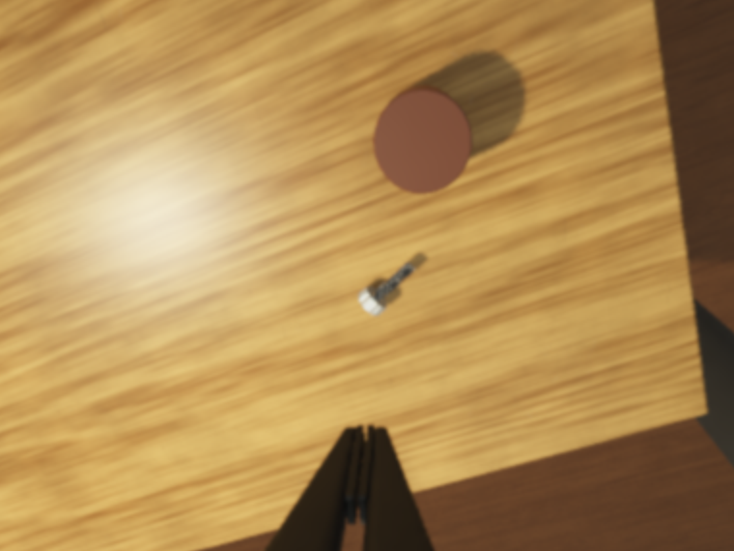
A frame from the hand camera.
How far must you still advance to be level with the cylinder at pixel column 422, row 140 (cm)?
17.9 centimeters

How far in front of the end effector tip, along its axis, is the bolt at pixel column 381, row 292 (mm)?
211 millimeters

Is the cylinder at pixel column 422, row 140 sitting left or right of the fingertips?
right

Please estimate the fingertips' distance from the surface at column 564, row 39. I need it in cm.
24.9 centimeters

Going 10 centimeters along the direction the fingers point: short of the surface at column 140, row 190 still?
yes

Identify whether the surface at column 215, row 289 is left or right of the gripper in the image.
left

